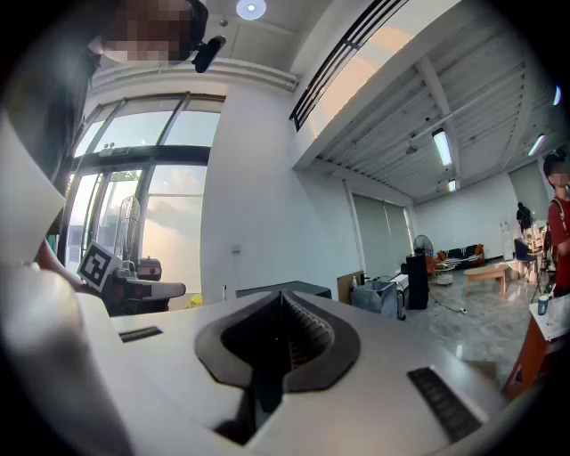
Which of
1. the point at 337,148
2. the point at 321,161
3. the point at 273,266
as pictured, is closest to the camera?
the point at 273,266

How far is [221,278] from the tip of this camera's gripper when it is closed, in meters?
1.381

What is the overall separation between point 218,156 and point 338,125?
1.475 m

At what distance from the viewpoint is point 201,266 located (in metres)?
1.170

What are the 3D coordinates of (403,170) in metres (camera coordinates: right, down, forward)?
(2.768, -1.307, 2.426)

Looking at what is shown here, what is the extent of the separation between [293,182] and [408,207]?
5.240m

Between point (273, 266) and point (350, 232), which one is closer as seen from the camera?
point (273, 266)

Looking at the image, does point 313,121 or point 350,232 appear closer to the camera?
point 313,121

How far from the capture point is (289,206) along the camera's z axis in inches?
69.49

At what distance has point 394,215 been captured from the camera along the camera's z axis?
371.1 cm

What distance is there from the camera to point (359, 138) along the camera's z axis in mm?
1667

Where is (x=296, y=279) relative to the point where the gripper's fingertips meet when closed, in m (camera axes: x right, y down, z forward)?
(0.128, 0.596, 1.464)

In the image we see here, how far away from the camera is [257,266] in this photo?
141.7 cm

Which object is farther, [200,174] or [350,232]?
[350,232]

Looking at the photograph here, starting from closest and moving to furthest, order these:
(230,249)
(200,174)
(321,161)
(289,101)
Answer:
(230,249)
(200,174)
(321,161)
(289,101)

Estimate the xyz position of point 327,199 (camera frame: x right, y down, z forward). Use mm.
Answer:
(670, -426, 2116)

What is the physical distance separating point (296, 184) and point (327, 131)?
830 mm

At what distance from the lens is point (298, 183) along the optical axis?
1930 mm

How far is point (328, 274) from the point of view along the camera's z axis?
178.5cm

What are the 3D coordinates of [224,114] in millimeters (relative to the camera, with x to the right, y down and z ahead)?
(-979, -1785, 1669)

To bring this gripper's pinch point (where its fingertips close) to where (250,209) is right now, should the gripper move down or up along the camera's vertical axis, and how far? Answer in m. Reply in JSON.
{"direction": "up", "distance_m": 0.243}

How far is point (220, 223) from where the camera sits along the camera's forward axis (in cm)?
134.8

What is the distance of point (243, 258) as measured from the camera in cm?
137.3

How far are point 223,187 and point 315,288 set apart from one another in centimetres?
140.9

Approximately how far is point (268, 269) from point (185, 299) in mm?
1012

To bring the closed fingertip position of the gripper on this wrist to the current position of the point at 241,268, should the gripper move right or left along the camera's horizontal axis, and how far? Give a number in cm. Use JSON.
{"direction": "left", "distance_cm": 46.0}

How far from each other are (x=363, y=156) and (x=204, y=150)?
8.694ft
